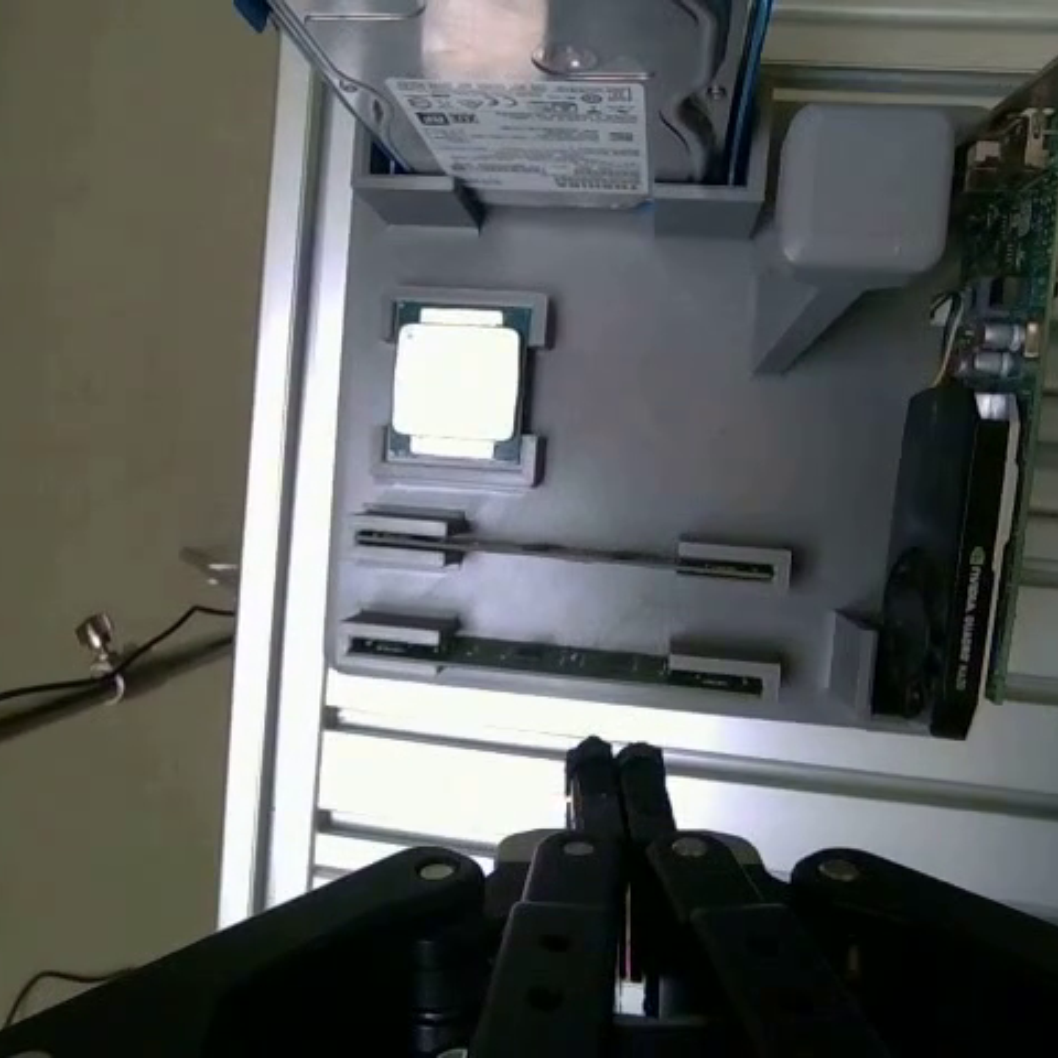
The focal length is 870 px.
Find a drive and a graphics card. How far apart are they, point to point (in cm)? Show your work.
Drive: pixel (527, 100), depth ~ 20.9 cm
Graphics card: pixel (970, 574), depth ~ 21.5 cm
Gap across the image ~ 16.0 cm
Depth gap = 21.5 - 20.9 = 0.6 cm
Distance = sqrt(gap across the image**2 + depth gap**2) = sqrt(16.0**2 + 0.6**2) = 16.0 cm
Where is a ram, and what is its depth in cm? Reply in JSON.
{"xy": [560, 653], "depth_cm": 29.3}
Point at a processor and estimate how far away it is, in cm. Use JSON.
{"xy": [457, 382], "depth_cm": 28.9}
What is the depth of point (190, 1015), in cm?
7.4
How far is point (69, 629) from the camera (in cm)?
124.3
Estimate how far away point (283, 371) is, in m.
0.316
